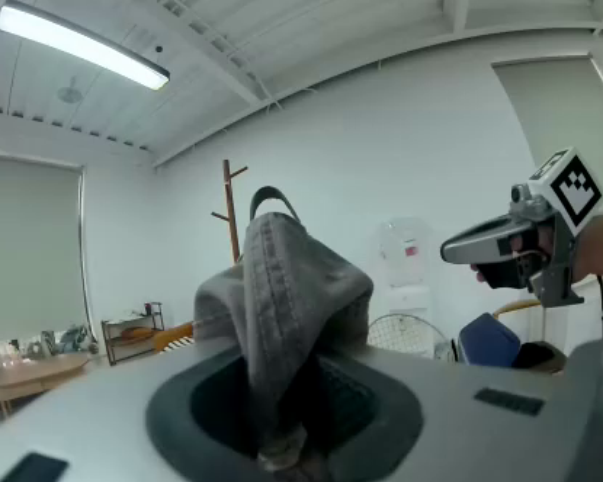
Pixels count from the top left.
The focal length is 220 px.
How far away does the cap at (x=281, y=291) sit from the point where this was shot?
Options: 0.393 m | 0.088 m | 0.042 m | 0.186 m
0.088 m
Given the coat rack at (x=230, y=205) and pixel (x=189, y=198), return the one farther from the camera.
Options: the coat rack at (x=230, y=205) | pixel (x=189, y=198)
pixel (x=189, y=198)
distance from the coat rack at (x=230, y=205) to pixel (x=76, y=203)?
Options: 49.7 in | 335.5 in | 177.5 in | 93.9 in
93.9 in
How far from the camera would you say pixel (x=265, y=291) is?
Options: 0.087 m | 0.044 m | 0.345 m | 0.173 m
0.087 m
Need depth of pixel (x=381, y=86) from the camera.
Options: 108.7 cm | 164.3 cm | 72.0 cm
164.3 cm
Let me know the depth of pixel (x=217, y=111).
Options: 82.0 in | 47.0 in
82.0 in
